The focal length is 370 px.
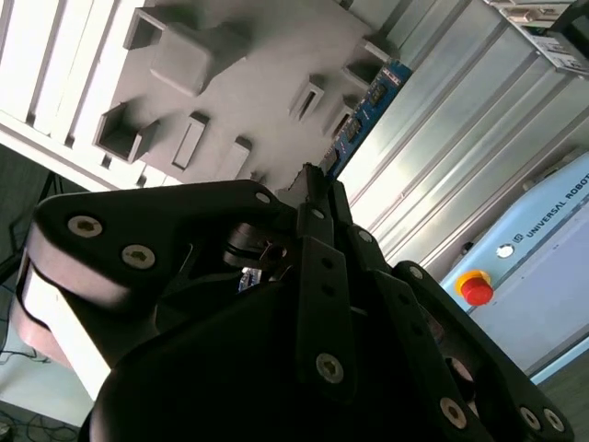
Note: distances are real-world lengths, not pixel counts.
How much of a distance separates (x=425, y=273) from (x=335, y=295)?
5.5cm

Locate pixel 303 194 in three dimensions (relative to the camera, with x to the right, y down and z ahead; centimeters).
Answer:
(0.4, -0.9, 14.5)

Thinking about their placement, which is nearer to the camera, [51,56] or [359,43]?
[359,43]

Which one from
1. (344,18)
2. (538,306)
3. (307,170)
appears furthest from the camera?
(538,306)

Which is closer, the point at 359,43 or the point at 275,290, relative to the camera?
the point at 275,290

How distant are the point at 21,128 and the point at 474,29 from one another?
0.43 meters

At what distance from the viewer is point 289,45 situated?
308mm

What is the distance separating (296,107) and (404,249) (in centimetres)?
20.7

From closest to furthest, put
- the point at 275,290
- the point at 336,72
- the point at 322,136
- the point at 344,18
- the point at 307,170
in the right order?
the point at 275,290
the point at 307,170
the point at 344,18
the point at 336,72
the point at 322,136

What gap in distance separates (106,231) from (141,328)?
0.02 metres

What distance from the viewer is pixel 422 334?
0.285ft

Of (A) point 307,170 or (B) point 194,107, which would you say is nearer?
(A) point 307,170

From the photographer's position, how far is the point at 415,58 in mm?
314

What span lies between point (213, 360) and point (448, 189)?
360 millimetres

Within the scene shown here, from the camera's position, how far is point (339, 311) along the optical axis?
83mm

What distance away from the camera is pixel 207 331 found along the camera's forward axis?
69mm

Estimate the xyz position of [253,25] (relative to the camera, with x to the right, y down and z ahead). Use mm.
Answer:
(-33, -160, 301)

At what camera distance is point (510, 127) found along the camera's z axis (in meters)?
0.34

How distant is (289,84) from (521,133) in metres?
0.22

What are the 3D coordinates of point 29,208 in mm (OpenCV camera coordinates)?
(-1023, -36, 1401)

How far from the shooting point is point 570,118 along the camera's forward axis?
0.33 m

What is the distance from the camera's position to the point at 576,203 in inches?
13.17

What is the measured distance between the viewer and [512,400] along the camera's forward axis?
8.6cm
